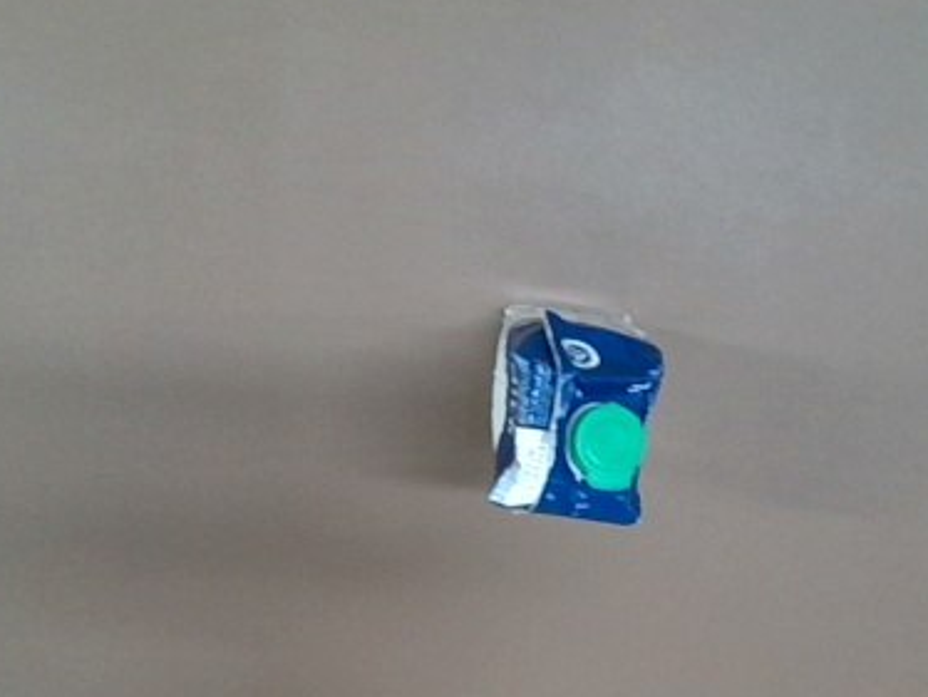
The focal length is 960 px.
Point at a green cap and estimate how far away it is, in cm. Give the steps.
Location: (606, 432)
Endpoints: (607, 403), (607, 489)
Size in pixels = 489 - 403 = 86 px
Actual size ~ 3.6 cm
Distance = focal length * actual size / size in pixels = 960 * 3.6 / 86 = 40.2 cm
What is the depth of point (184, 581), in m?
0.62
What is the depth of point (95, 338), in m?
0.59
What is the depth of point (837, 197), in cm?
55.3
